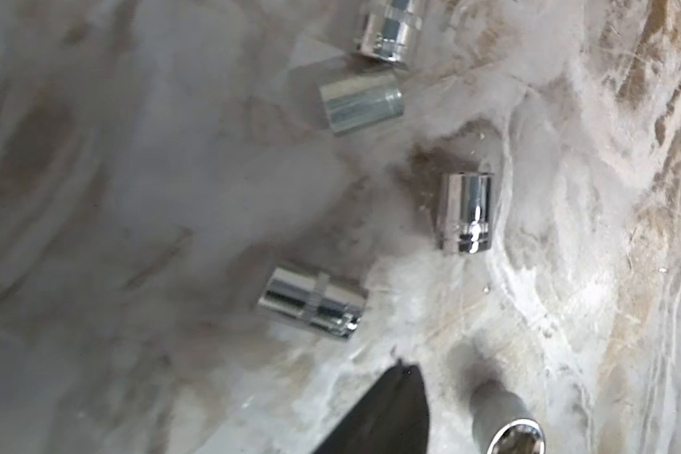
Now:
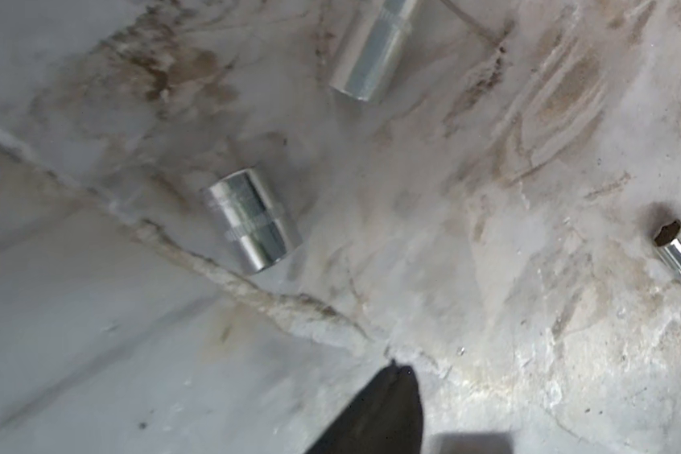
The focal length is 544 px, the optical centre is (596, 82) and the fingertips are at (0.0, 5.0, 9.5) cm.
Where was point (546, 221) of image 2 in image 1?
[66, 347]
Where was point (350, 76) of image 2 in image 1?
out of view
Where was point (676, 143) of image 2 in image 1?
[257, 157]
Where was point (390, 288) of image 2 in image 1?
out of view
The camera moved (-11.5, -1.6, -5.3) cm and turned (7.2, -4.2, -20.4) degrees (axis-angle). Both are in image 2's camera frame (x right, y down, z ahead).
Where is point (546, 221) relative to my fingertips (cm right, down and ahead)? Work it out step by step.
Same point in image 1: (66, 347)
Lens distortion: small
Without the rotation = (66, 347) rotated by (-7.2, 4.2, 20.4) degrees = (49, 217)
Parallax in x = 49 - 546 = -497 px
Pixels from centre = 49 - 596 = -547 px
Depth = (focal length * move right - pixels from centre * move ahead) / parallax = (544 * (-11.5) - (-547) * (-5.3)) / (-497) = (-6256 - 2899.1) / (-497) = -9155.1 / (-497) = 18.4 cm
Right of the camera: about -1.7 cm
Down from the camera: about 4.4 cm
Offset = (right, down, depth) - fingertips = (-1.7, 4.4, 18.4) - (0.0, 5.0, 9.5) = (-1.7, -0.6, 8.9) cm
Would the fingertips close on that exact spot? no
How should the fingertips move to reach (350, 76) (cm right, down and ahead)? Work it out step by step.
Same point in image 1: out of view, so can't triangulate
Depth: about 14.9 cm
Right of the camera = (x - centre x) * depth / focal length = (350 - 596) * 14.9 / 544 = -6.7 cm
Down from the camera = (y - centre y) * depth / focal length = (76 - 82) * 14.9 / 544 = -0.2 cm
Offset = (right, down, depth) - fingertips = (-6.7, -0.2, 14.9) - (0.0, 5.0, 9.5) = (-6.7, -5.2, 5.4) cm
Would the fingertips close on that exact spot? no
